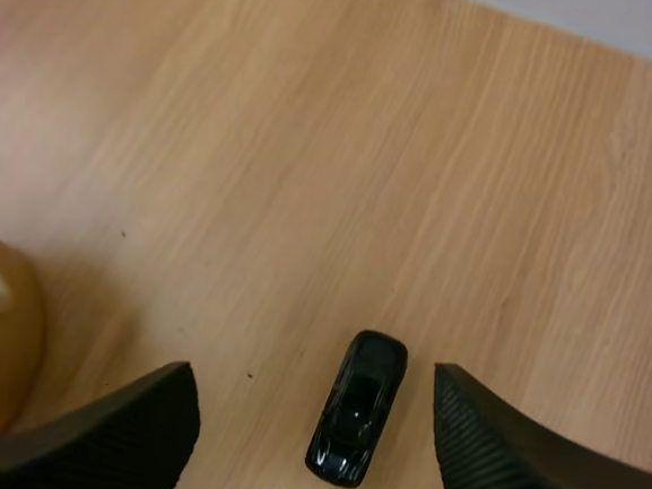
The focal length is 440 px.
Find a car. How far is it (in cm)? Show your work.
Location: (358, 409)
Edges: (328, 481), (386, 335)
Size in the image = √((386 − 328)² + (481 − 335)²) = 157 px
Actual size ≈ 6.6 cm
Distance from the camera = focal length × actual size / size in the image = 440 × 6.6 / 157 = 18.5 cm
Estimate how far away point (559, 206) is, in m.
0.238
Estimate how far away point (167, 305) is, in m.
0.223
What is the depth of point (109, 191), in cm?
24.3
